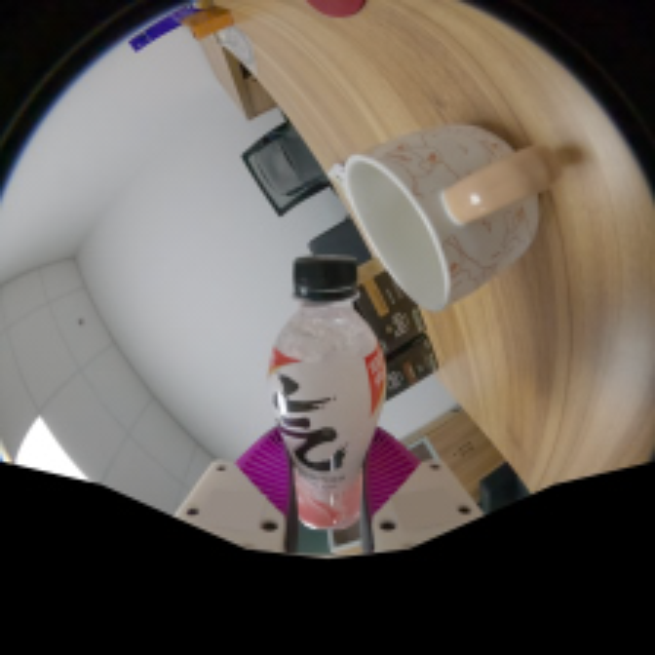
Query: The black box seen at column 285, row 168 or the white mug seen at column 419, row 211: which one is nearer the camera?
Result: The white mug.
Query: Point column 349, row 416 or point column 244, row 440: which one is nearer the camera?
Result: Point column 349, row 416.
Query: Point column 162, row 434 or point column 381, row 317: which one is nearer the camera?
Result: Point column 381, row 317.
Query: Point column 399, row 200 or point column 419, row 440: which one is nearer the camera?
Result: Point column 399, row 200.
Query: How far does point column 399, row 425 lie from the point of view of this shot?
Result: Approximately 86.3 in.
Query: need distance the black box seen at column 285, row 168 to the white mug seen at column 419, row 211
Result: Approximately 44.1 in.
